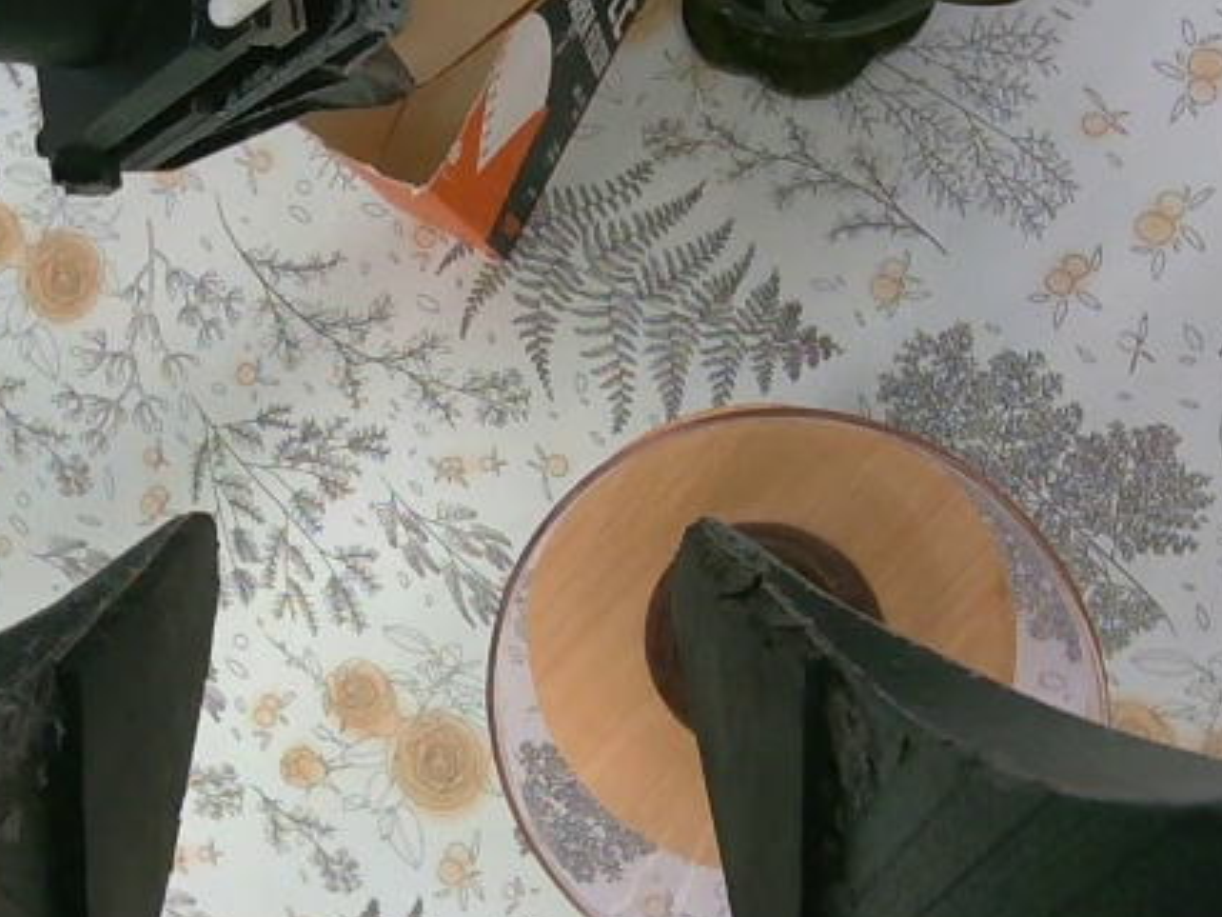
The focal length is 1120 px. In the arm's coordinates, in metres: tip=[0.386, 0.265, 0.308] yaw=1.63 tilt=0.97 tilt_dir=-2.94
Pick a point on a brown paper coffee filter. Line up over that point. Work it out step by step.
Brown paper coffee filter: pixel (835, 478)
Going straight down, the gripper lands at: (557, 520)
Gap right in the image ≈ 0.071 m
Gap up in the image ≈ 0.011 m
Image right, in the arm's axes = (cos(yaw), sin(yaw)) = (cos(1.63), sin(1.63)) = (-0.059, 0.998)
Image up, in the arm's axes = (-sin(yaw), cos(yaw)) = (-0.998, -0.059)
Move = gap right × image right + gap up × image up = 0.071 × (-0.059, 0.998) + 0.011 × (-0.998, -0.059) = (-0.015, 0.070) m
Target = tip + move = (0.386, 0.265) + (-0.015, 0.070) = (0.371, 0.335) m
Distance to move = √((-0.015)² + 0.070²) = 0.072 m
Lined up to begin with (within 0.02 m)? 0.072 ≥ 0.02, so no
